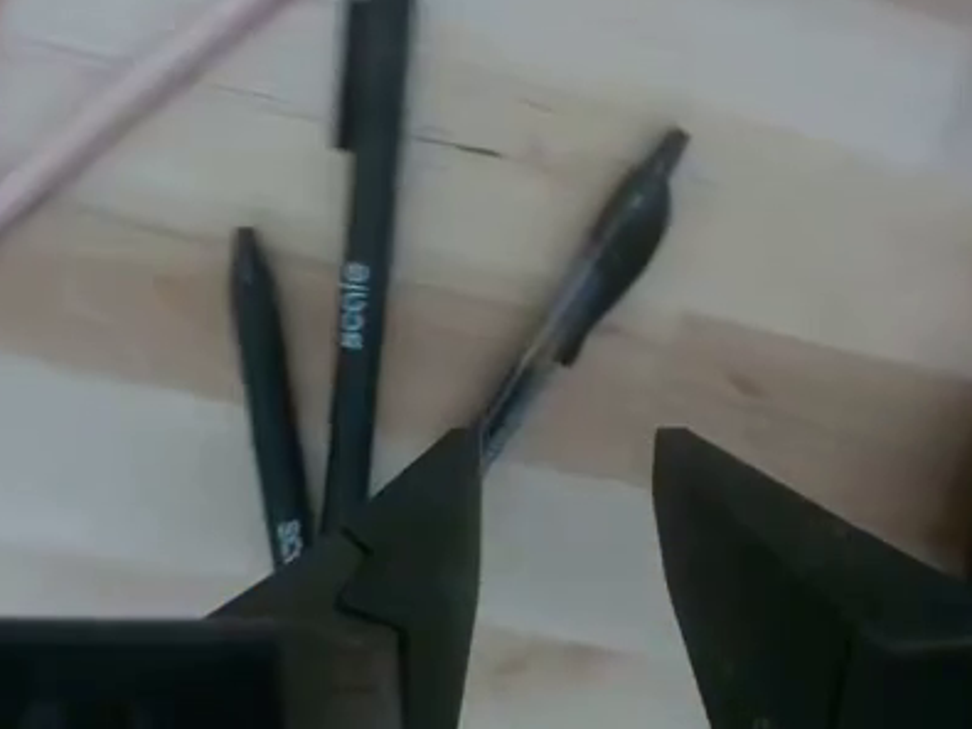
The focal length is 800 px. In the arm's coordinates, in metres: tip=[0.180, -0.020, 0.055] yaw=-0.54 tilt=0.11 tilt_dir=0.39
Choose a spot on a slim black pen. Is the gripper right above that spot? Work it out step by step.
Slim black pen: pixel (623, 240)
Spot straight below the gripper: (520, 316)
Gap right in the image: about 0.022 m
Gap up in the image: about 0.017 m
Image right, in the arm's axes = (cos(yaw), sin(yaw)) = (cos(-0.54), sin(-0.54)) = (0.858, -0.514)
Image up, in the arm's axes = (-sin(yaw), cos(yaw)) = (0.514, 0.858)
Move = gap right * image right + gap up * image up = 0.022 * (0.858, -0.514) + 0.017 * (0.514, 0.858) = (0.028, 0.003) m
Target = tip + move = (0.180, -0.020) + (0.028, 0.003) = (0.208, -0.017) m
Length of the move = sqrt(0.028^2 + 0.003^2) = 0.028 m
Lined up (within 0.02 m)? 0.028 >= 0.02, so no
